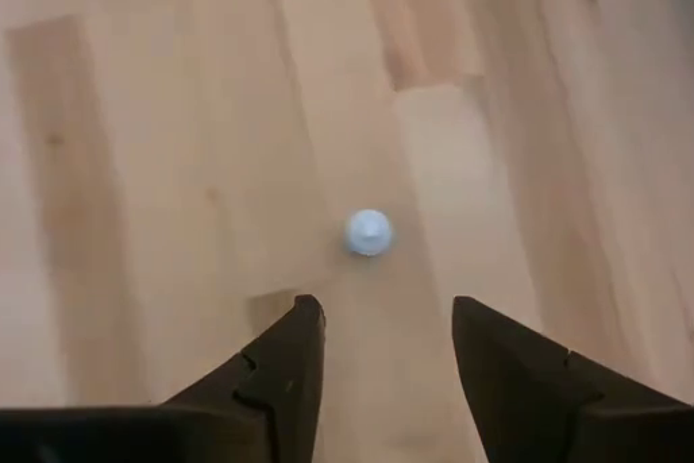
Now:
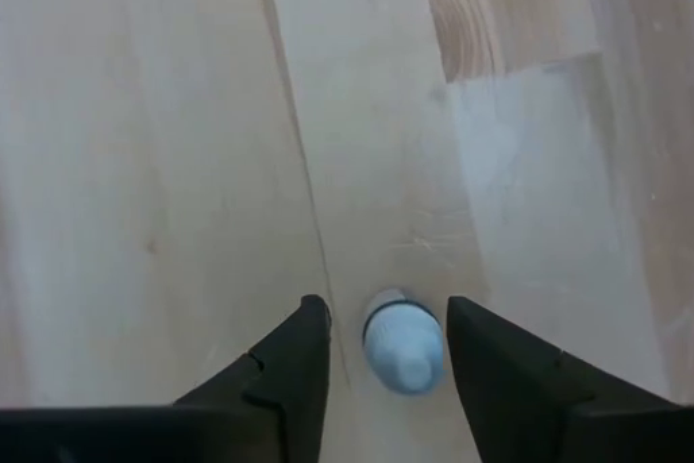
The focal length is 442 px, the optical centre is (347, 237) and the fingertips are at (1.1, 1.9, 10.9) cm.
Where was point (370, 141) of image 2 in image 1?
[349, 131]
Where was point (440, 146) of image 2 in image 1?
[393, 139]
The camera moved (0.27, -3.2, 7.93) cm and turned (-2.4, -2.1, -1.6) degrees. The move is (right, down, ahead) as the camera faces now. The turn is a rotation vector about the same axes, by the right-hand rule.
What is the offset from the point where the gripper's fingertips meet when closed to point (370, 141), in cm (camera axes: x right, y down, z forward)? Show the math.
Match in image 1: (349, 131)
Lens distortion: small
With the camera's turn undone = (349, 131) rotated by (2.4, 2.1, 1.6) degrees = (369, 111)
Parallax in y = 111 - 141 = -30 px
Pixels from centre = 111 - 237 = -126 px
Depth = (focal length * move down - pixels from centre * move ahead) / parallax = (442 * (-3.2) - (-126) * 7.93) / (-30) = (-1414.4 - (-999.18)) / (-30) = -415.22 / (-30) = 13.8 cm
Right of the camera = (x - centre x) * depth / focal length = (370 - 347) * 13.8 / 442 = 0.7 cm
Down from the camera = (y - centre y) * depth / focal length = (141 - 237) * 13.8 / 442 = -3.0 cm
Offset = (right, down, depth) - fingertips = (0.7, -3.0, 13.8) - (1.1, 1.9, 10.9) = (-0.4, -4.9, 2.9) cm
Between the fingers? no
